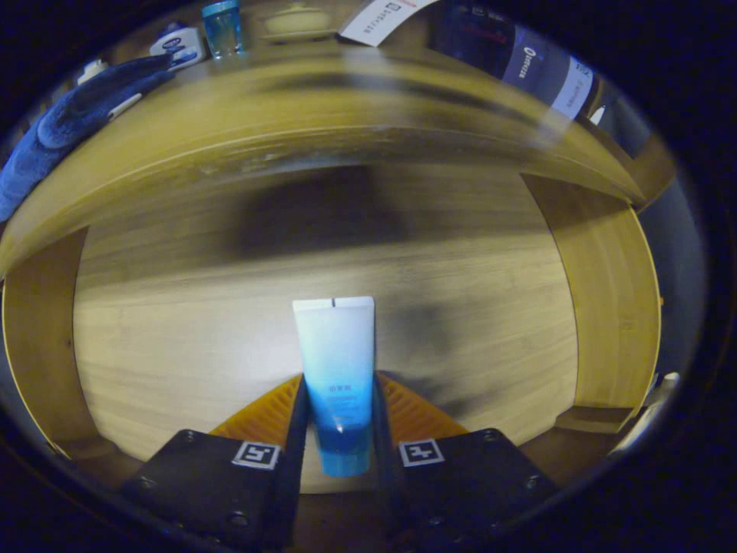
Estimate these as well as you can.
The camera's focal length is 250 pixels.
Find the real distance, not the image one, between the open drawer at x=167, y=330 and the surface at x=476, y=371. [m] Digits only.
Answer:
0.223
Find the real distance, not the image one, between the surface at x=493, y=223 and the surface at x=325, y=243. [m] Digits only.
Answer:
0.143
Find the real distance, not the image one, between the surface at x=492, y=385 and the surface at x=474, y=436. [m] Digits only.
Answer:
0.095
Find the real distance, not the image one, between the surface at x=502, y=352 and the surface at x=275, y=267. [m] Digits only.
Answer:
0.175
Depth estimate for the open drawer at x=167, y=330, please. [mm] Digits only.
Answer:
137
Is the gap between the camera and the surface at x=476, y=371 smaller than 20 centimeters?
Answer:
Yes
